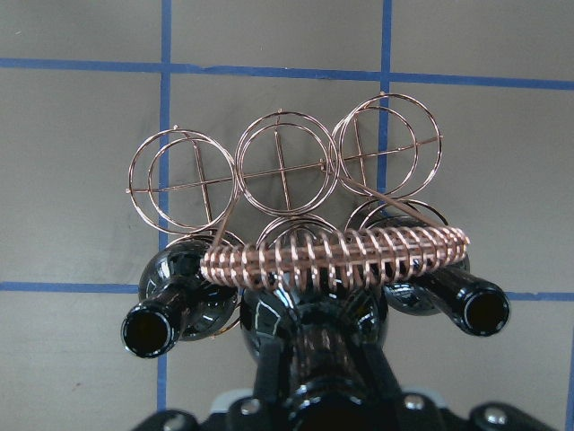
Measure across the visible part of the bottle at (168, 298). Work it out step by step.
Real size ≈ 6.4 cm
Opposite edges: (148, 263), (193, 340)
Size in pixels = sqrt((193 - 148)^2 + (340 - 263)^2) = 89 px
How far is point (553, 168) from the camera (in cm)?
46.5
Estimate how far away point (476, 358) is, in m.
0.477
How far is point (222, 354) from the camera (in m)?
0.464
